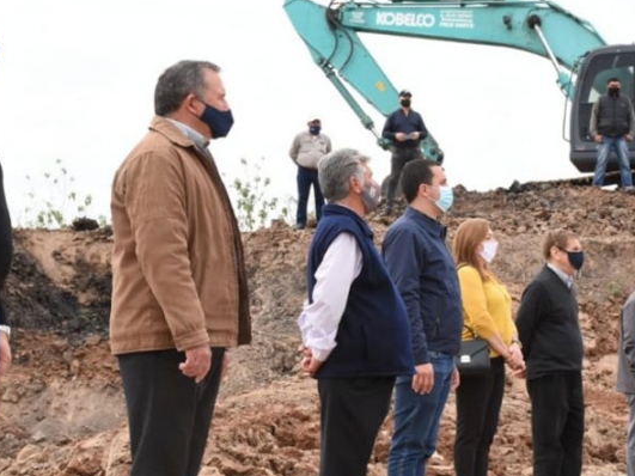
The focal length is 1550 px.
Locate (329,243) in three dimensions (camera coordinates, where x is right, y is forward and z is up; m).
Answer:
(0.06, 7.22, -0.03)

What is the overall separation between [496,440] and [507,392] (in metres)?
3.00

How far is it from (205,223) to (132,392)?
721 millimetres

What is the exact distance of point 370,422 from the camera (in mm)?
7059

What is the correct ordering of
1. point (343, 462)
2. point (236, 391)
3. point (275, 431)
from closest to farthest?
point (343, 462) → point (275, 431) → point (236, 391)

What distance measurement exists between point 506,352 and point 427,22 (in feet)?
62.3

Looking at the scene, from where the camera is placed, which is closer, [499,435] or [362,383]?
[362,383]

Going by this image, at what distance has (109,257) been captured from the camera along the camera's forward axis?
2371cm

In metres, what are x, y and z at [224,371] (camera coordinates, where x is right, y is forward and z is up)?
(-0.38, 6.28, -0.54)

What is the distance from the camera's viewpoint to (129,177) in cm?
608

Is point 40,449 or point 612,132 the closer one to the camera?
point 40,449

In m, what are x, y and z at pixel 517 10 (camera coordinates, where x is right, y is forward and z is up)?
(3.56, 27.56, 4.07)

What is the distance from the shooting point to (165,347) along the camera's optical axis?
5.92 metres

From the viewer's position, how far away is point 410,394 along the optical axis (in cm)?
832

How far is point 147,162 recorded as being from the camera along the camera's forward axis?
6020mm

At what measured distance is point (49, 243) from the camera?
927 inches

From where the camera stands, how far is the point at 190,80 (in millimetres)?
6327

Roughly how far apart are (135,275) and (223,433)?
18.3ft

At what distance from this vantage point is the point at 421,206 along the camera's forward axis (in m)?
8.75

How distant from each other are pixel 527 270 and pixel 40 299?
6.98 metres

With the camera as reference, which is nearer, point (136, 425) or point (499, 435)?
point (136, 425)

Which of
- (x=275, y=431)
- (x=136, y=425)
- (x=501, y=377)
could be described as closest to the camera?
(x=136, y=425)

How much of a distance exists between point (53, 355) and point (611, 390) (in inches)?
299
